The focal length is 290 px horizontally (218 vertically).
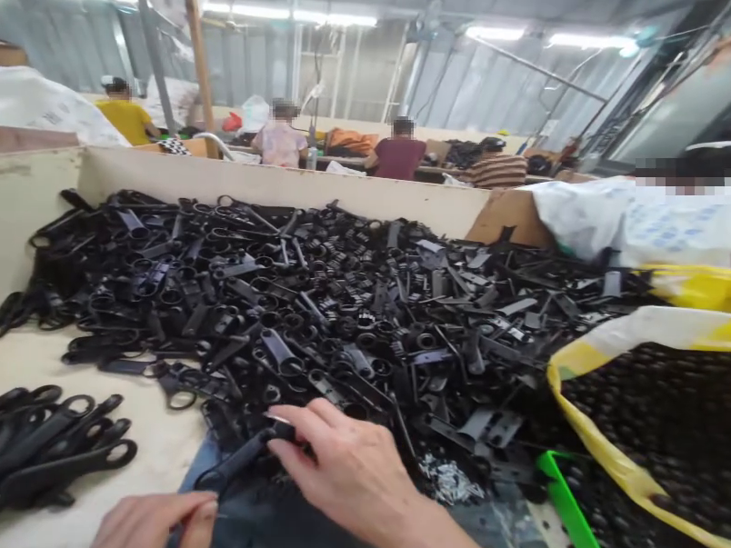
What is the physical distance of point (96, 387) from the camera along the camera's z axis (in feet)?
1.048

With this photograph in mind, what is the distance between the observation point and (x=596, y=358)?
15.22 inches

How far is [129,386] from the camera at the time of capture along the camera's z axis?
0.332 metres

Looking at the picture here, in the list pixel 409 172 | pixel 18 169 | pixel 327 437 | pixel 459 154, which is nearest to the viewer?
pixel 327 437

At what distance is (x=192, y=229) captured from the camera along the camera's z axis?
46.8 cm

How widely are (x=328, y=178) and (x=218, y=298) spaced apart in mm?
339

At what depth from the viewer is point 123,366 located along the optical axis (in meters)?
0.349

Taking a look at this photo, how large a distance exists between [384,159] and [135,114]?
189.7 centimetres

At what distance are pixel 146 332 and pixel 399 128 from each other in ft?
8.067

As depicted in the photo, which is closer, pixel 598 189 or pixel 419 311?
pixel 419 311

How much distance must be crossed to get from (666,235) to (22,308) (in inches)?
41.72

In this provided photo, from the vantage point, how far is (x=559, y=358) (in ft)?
1.285

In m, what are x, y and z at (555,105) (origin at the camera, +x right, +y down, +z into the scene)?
(1.561, -1.879, 2.731)

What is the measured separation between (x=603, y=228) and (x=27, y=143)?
1.071 meters

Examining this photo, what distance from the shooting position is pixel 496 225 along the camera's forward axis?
2.057 ft

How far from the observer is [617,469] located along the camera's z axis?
1.079 feet

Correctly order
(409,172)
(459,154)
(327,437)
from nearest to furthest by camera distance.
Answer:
(327,437)
(409,172)
(459,154)

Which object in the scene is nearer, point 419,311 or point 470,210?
point 419,311

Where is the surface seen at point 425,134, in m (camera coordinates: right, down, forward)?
(0.559, -1.824, 3.001)

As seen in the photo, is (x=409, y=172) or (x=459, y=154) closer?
(x=409, y=172)

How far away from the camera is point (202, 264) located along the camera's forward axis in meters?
0.464

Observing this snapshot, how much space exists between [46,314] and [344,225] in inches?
21.07

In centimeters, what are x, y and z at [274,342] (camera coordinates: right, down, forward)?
(-12.4, 12.2, 36.9)
